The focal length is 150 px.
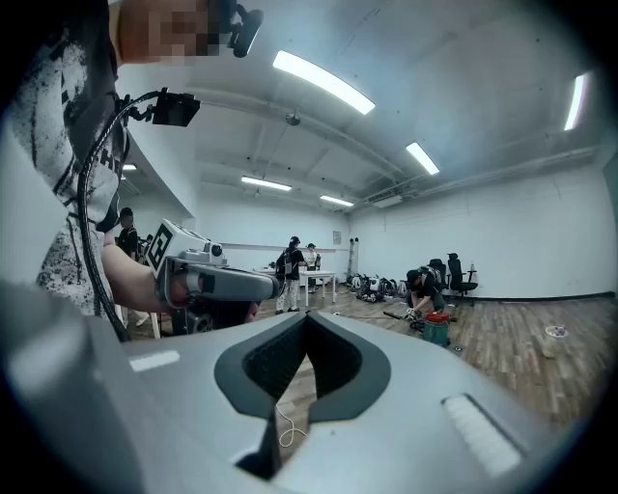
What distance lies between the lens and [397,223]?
172.12 inches

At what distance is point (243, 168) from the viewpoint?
10.735ft

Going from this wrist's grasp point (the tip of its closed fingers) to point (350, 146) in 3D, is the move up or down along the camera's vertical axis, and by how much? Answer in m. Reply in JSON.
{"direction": "up", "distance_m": 2.130}

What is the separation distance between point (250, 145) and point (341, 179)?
2.698m

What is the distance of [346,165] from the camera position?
11.549 ft

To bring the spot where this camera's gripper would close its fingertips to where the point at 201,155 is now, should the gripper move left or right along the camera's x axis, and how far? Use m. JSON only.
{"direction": "left", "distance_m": 2.569}

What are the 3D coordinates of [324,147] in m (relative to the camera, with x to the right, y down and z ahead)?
(0.359, -2.137, 2.910)

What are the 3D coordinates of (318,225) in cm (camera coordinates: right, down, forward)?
(35.7, -67.1, 555.3)

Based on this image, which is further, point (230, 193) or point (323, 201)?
point (323, 201)

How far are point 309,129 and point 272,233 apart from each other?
10.574 feet

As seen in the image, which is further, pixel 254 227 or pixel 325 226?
pixel 325 226

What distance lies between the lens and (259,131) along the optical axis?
7.875ft

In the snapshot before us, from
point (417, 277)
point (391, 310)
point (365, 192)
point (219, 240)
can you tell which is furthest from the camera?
point (365, 192)

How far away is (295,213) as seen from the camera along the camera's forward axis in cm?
511.4

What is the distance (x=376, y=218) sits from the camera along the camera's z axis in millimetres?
5160

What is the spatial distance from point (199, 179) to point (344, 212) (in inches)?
214.78

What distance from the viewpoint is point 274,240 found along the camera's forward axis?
4747 mm

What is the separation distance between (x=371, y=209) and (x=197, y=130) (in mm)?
5783

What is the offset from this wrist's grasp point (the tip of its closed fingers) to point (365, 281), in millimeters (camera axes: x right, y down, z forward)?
(1952, 1274, 4634)

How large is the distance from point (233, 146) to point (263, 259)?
3281mm

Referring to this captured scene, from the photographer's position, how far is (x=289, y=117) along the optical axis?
1546 mm

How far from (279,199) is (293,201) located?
49.7cm

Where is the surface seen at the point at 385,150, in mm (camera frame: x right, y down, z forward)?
(1806, -2159, 2867)

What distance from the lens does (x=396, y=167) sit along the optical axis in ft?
10.399

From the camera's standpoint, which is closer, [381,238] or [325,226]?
[381,238]

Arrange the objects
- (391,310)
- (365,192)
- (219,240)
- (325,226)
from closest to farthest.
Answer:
1. (391,310)
2. (219,240)
3. (365,192)
4. (325,226)

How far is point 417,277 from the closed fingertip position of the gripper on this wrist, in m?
2.430
